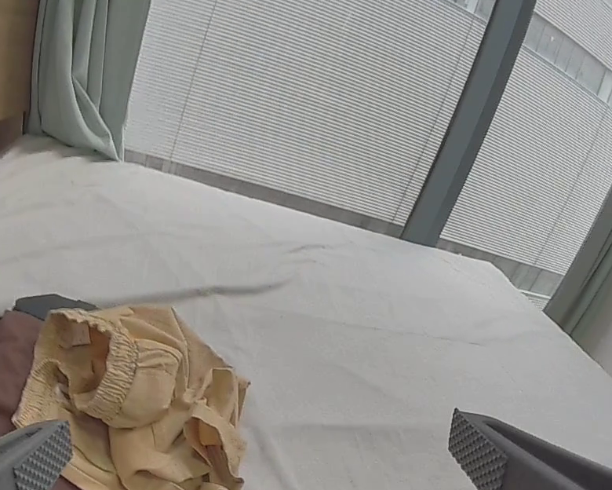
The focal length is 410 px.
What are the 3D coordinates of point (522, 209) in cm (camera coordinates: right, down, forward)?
(101.2, -15.6, 180.2)

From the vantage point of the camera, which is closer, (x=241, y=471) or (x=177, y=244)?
(x=241, y=471)

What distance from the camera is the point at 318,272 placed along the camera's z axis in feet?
3.472

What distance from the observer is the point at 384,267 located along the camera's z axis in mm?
1268

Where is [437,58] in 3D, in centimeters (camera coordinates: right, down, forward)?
(53.9, -73.2, 150.9)

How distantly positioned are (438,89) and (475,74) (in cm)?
17.8

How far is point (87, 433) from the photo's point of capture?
1.203ft

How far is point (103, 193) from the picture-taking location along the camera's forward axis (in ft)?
3.186

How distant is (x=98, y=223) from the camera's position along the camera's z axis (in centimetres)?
82.4

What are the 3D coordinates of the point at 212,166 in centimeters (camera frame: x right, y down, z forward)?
(-33.5, -28.5, 141.9)

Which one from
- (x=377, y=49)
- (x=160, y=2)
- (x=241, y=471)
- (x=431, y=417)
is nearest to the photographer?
(x=241, y=471)

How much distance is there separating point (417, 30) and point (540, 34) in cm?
56.5

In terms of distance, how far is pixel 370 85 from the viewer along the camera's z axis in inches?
57.97

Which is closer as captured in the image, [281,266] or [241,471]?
[241,471]

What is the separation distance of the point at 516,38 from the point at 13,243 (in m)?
1.787

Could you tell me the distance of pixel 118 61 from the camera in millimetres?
1093

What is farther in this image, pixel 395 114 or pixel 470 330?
pixel 395 114

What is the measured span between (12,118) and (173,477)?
1227 mm

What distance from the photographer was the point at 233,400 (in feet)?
1.614

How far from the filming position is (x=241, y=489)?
429 mm

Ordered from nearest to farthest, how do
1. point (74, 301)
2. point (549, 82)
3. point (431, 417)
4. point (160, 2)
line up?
point (74, 301) < point (431, 417) < point (160, 2) < point (549, 82)

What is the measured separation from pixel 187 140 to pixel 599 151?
1943 millimetres

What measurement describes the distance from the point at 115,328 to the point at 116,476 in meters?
0.156
